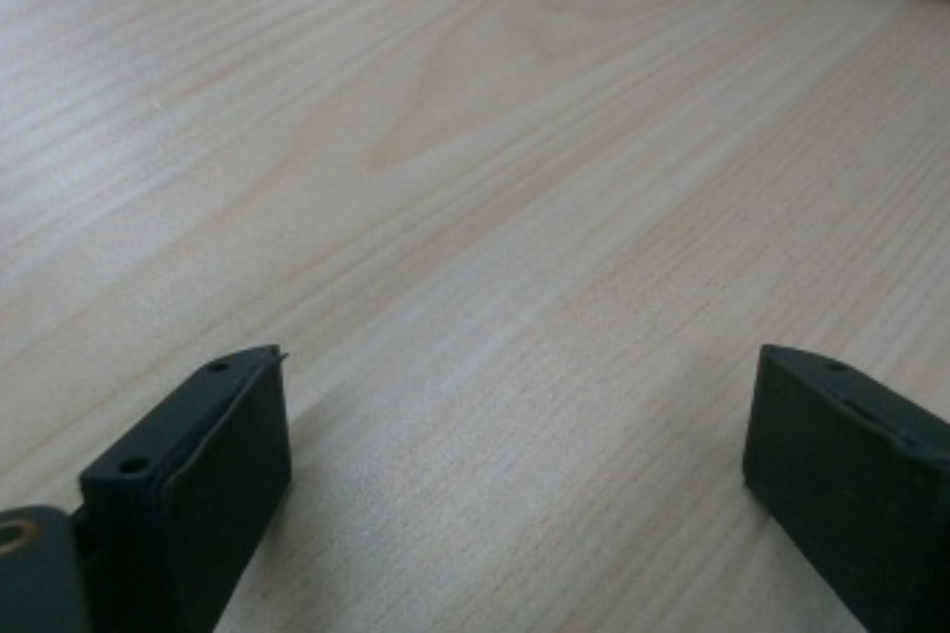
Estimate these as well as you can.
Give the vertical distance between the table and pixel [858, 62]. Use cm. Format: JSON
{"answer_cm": 0}

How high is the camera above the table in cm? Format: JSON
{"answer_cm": 11}

